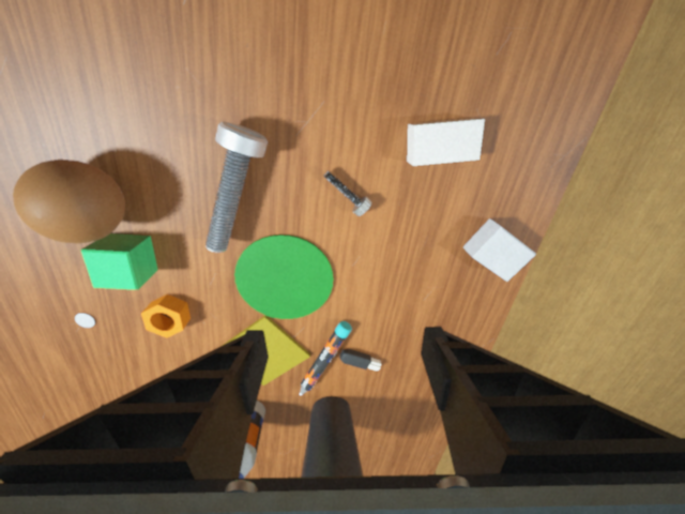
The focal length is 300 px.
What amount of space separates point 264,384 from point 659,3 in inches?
59.38

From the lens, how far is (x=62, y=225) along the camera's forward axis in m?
0.22

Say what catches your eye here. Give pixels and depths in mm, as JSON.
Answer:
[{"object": "cube", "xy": [120, 261], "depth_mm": 260}, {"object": "block", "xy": [444, 141], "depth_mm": 245}, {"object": "coaster", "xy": [284, 276], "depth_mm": 316}, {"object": "bolt", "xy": [349, 194], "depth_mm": 269}, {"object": "marker", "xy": [325, 356], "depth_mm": 355}, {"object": "ball", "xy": [69, 201], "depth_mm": 214}]

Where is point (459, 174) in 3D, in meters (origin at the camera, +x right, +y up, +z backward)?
(0.110, 0.078, -0.279)

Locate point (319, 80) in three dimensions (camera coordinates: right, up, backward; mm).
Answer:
(-19, 142, -239)

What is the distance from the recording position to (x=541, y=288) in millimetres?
1366

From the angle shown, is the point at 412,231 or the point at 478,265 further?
the point at 478,265

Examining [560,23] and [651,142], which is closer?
[560,23]

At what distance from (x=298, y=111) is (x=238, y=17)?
74 millimetres

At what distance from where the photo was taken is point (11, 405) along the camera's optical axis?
1.276 feet

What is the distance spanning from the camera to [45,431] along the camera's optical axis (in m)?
0.41

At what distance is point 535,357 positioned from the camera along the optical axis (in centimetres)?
156.9

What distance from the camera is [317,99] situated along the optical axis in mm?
245

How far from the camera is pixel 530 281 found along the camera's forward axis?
134.3 centimetres

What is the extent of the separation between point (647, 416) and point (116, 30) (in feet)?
9.47

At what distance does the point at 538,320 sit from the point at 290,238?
5.171 feet

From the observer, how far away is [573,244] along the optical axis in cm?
126.8

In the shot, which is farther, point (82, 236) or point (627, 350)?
point (627, 350)
